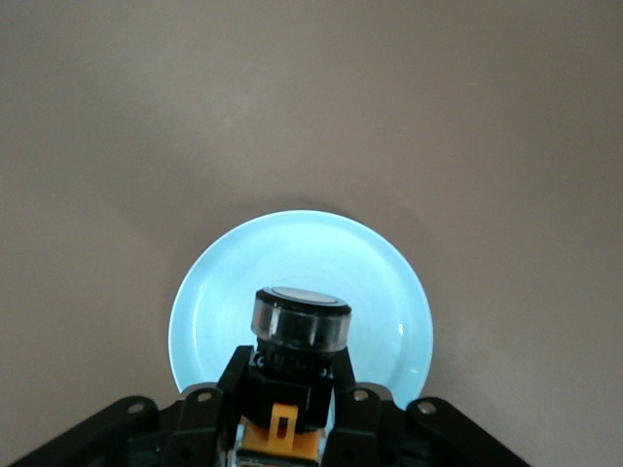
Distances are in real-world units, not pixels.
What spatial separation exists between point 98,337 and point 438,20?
346mm

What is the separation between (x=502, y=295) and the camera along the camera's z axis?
0.292 meters

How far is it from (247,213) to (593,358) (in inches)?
11.62

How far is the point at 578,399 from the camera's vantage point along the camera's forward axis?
299 millimetres

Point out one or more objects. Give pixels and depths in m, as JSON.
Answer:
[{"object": "orange switch", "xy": [298, 337], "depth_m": 0.124}, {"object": "blue plate", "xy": [390, 292], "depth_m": 0.277}]

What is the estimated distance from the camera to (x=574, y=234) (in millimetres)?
292

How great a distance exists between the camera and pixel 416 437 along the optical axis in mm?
104

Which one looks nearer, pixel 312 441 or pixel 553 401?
pixel 312 441

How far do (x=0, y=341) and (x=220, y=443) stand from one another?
0.907ft

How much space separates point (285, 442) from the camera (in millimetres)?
117

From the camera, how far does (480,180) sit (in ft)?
0.938

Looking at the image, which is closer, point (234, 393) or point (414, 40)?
point (234, 393)

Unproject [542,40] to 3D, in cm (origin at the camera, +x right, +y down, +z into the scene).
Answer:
(17.2, -14.9, 28.2)

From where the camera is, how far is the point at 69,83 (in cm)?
26.9

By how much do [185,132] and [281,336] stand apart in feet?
0.666

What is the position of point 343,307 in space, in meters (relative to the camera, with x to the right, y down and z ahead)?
(0.010, 0.025, 0.134)

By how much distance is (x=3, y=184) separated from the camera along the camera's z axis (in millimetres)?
270

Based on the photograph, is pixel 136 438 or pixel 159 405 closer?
pixel 136 438
